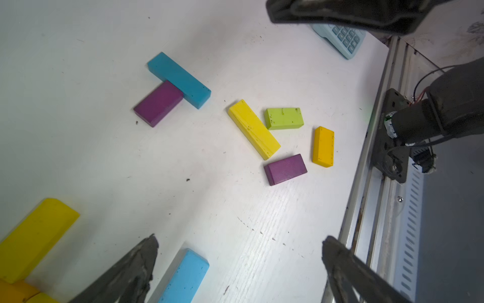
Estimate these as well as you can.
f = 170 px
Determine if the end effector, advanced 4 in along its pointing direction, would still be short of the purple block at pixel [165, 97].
yep

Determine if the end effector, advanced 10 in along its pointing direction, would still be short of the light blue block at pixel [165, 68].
nope

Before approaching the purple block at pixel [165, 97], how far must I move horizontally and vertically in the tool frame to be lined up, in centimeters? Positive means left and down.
(9.9, -4.3)

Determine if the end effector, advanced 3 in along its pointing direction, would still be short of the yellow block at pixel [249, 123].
yep

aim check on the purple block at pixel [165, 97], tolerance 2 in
nope

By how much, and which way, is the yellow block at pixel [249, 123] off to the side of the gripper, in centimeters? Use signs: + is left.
-1.5

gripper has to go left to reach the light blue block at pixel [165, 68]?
yep

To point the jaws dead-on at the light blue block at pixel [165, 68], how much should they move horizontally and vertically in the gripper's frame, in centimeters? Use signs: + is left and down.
(10.4, -7.5)

